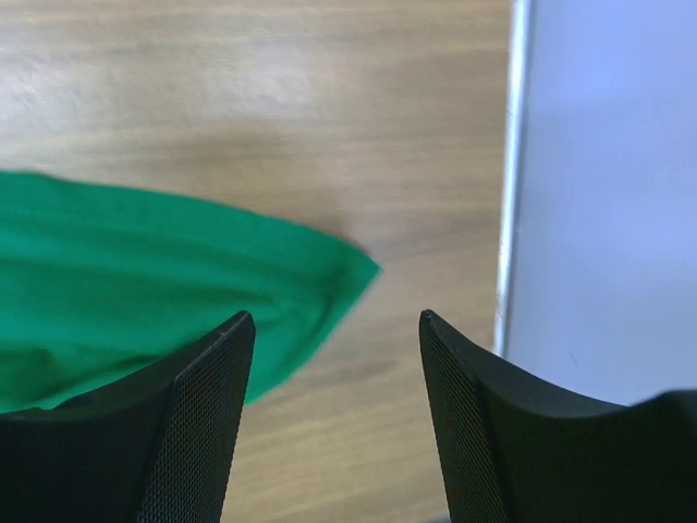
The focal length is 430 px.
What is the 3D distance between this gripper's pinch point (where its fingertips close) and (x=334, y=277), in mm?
63

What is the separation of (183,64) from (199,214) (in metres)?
0.061

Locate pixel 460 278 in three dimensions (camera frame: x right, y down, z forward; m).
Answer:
(0.058, 0.008, 0.229)

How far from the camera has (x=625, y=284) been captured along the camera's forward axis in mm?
204

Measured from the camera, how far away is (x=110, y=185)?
0.577 ft

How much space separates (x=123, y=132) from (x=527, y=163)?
0.621ft

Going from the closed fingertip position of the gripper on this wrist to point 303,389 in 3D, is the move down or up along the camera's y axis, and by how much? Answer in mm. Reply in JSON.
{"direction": "down", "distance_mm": 47}

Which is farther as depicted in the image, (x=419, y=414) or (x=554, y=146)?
(x=419, y=414)

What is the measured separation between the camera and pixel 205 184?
0.608 feet

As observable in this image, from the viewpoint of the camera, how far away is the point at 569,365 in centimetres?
24.1

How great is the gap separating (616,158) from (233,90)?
176 mm

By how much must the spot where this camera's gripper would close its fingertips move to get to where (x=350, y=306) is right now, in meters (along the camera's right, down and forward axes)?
(0.005, 0.002, 0.067)

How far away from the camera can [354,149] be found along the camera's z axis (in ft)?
0.644

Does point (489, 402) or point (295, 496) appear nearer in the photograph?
point (489, 402)

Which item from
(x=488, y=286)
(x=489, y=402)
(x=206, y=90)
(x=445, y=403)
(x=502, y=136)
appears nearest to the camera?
(x=489, y=402)

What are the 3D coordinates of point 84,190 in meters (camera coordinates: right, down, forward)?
(-0.110, -0.030, 0.174)

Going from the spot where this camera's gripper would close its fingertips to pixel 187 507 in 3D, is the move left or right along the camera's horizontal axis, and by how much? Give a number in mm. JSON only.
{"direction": "left", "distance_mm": 28}

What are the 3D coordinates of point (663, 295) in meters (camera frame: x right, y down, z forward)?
(0.139, 0.014, 0.188)

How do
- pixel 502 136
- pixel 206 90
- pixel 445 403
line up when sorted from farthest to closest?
pixel 502 136, pixel 206 90, pixel 445 403

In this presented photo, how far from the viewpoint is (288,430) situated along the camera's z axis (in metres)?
0.231

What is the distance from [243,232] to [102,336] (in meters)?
0.078

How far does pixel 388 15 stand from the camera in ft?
0.601

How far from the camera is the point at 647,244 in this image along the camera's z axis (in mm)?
192

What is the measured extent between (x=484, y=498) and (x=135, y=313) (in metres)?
0.167

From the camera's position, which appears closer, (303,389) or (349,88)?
(349,88)

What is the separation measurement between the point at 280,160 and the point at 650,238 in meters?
0.170

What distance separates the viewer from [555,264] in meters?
0.233
